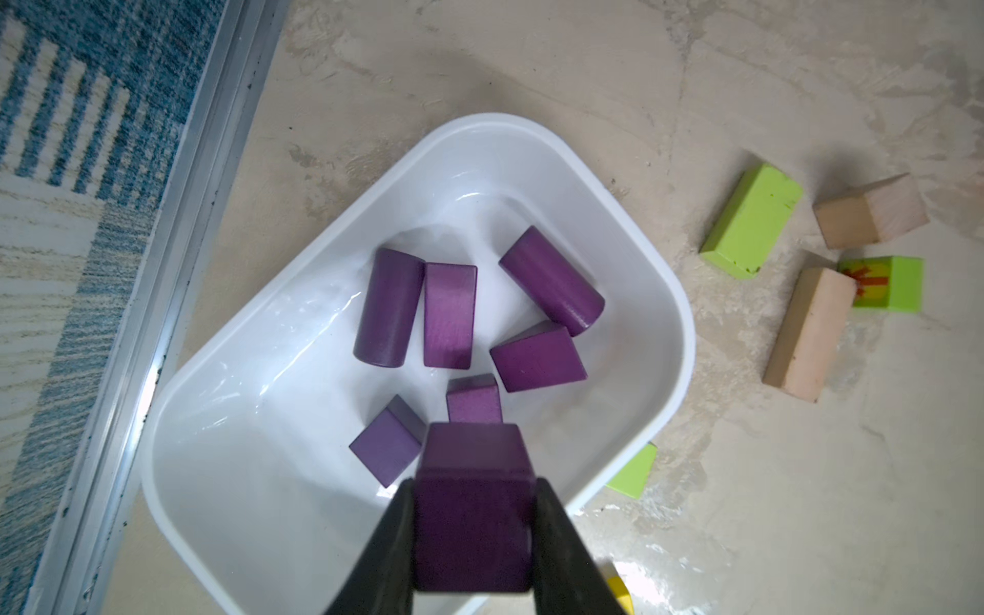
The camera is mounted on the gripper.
> Left or right: which way does the purple cube located at (x=476, y=479) travel to reach the green cube located at (x=756, y=214) in this shot?
1) right
2) left
1)
> in this photo, which way does the purple brick located at (x=569, y=300) have to slide to end up at the green cube located at (x=756, y=214): right or left?
1) left
2) right
2)
> Is the purple brick located at (x=569, y=300) narrow enough for a parallel gripper with a 6 cm stroke?
1) No
2) Yes
2)
> With the camera as the reference point, is the purple cube located at (x=476, y=479) closer or farther than the green cube located at (x=756, y=214)?
1) closer
2) farther
1)
